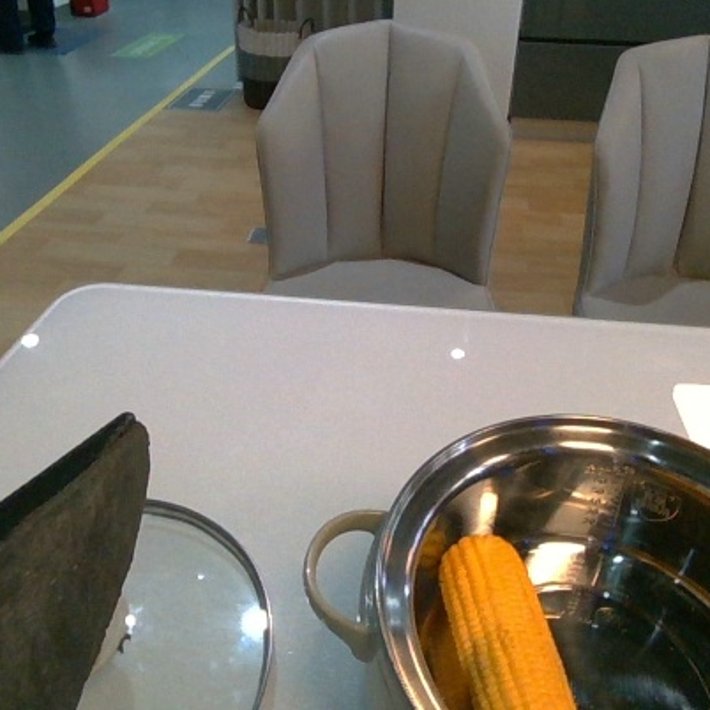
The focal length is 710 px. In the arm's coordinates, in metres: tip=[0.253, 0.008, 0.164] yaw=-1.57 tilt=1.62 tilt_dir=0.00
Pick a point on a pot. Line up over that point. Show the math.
Pot: pixel (585, 445)
Where the gripper would land: below the image
Offset right in the image ≈ 0.123 m
Offset up in the image ≈ 0.246 m
Image right, in the arm's axes = (cos(yaw), sin(yaw)) = (cos(-1.57), sin(-1.57)) = (0.001, -1.000)
Image up, in the arm's axes = (-sin(yaw), cos(yaw)) = (1.000, 0.001)
Move = offset right × image right + offset up × image up = 0.123 × (0.001, -1.000) + 0.246 × (1.000, 0.001) = (0.246, -0.123) m
New position = tip + move = (0.253, 0.008) + (0.246, -0.123) = (0.499, -0.115) m
Distance to move = √(0.246² + (-0.123)²) = 0.275 m
Already lined up (within 0.02 m)? 0.275 ≥ 0.02, so no
